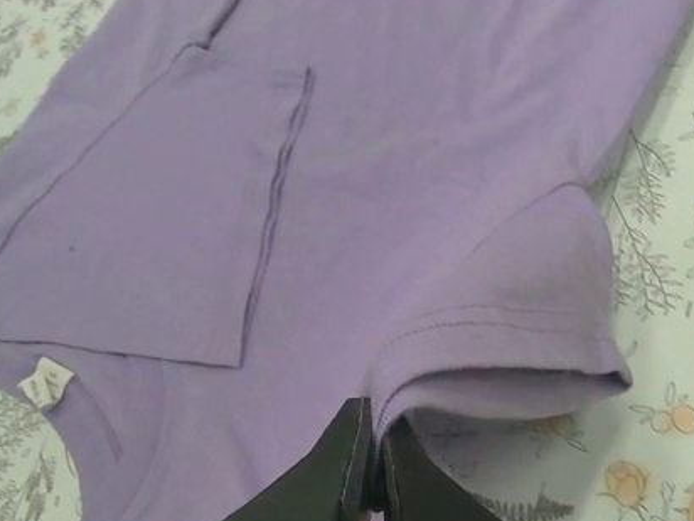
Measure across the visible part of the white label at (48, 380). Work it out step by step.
Real size: about 2.4 cm
Edges: (32, 400), (62, 365)
Size in the image = sqrt((62 - 32)^2 + (400 - 365)^2) = 46 px
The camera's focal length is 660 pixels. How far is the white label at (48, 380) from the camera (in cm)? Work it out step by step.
Distance from the camera = focal length * real size / size in the image = 660 * 2.4 / 46 = 34.4 cm
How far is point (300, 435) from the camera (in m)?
0.328
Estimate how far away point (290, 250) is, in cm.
36.3
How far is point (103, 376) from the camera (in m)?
0.365
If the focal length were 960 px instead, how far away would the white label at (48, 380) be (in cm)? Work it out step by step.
Distance from the camera = focal length * real size / size in the image = 960 * 2.4 / 46 = 50.1 cm
